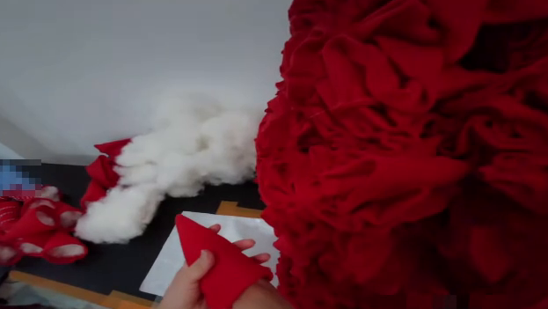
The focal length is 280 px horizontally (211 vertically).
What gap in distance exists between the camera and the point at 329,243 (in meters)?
0.324

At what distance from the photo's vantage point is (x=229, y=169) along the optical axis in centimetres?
63.0

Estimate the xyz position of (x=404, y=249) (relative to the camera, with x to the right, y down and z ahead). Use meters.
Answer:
(0.153, 0.151, 0.337)

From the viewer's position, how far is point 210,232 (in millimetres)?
319

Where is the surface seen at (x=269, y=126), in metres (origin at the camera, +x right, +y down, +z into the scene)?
(-0.009, -0.044, 0.389)

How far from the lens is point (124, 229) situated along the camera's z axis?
21.49 inches

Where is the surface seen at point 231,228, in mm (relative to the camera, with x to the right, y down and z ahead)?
(-92, 217, 579)

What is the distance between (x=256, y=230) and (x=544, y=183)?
1.474ft

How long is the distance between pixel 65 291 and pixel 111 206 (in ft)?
0.943

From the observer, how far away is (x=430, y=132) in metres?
0.302

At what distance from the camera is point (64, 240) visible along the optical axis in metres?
0.550

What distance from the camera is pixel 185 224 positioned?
32.3 centimetres

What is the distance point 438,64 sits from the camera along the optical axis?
270 millimetres

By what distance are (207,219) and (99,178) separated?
37.5cm

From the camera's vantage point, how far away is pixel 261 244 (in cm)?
56.7
